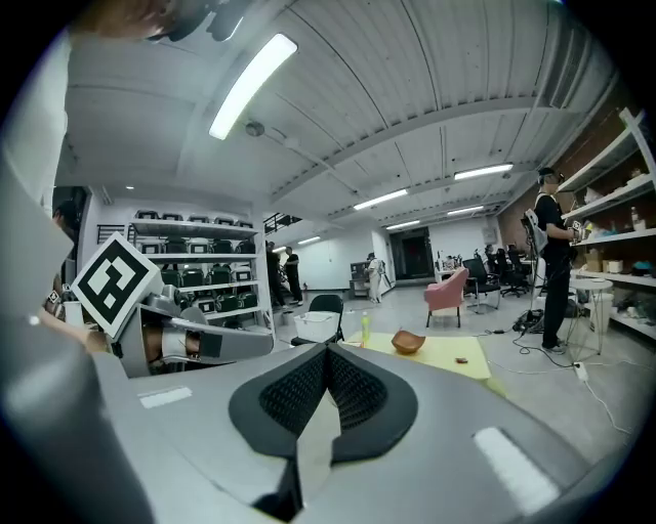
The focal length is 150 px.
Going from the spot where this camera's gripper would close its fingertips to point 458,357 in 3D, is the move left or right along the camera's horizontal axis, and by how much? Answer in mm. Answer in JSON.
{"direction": "right", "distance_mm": 768}

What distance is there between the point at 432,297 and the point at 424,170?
2.53 metres

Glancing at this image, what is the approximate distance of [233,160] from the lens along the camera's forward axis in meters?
1.90

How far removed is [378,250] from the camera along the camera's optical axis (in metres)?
5.32

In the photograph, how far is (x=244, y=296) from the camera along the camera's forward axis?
214.6 cm

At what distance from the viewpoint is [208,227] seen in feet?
5.94

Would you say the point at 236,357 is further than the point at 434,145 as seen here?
No

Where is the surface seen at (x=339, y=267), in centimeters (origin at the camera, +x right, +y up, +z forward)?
(40.3, -3.0, 564.9)

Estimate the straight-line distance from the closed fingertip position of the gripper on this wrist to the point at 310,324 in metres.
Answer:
1.31

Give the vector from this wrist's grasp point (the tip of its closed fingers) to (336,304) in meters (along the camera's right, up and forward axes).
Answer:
(0.088, -0.330, 1.442)

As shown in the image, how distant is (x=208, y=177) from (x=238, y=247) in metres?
1.43

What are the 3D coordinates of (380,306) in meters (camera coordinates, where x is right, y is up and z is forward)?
(1.346, -1.030, 3.841)

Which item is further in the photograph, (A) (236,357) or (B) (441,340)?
(B) (441,340)

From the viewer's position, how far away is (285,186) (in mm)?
2843

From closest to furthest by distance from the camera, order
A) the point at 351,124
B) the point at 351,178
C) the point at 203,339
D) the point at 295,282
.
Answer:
1. the point at 203,339
2. the point at 351,124
3. the point at 351,178
4. the point at 295,282

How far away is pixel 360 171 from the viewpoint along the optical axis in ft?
8.74

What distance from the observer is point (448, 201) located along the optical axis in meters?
4.01

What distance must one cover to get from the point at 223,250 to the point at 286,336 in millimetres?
1736

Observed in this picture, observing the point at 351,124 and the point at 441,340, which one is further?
the point at 351,124

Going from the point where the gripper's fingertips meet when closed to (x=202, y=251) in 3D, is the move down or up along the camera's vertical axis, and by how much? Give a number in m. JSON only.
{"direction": "up", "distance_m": 0.268}

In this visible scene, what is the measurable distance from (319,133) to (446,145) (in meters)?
2.10

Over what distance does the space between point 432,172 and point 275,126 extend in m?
3.07

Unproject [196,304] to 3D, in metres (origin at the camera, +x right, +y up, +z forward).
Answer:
(-1.734, -0.493, 1.638)

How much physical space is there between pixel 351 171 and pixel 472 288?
10.254 feet

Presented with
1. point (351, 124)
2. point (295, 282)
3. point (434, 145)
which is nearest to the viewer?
point (351, 124)

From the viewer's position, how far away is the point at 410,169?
257.7 centimetres

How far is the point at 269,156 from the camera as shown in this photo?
2.02 meters
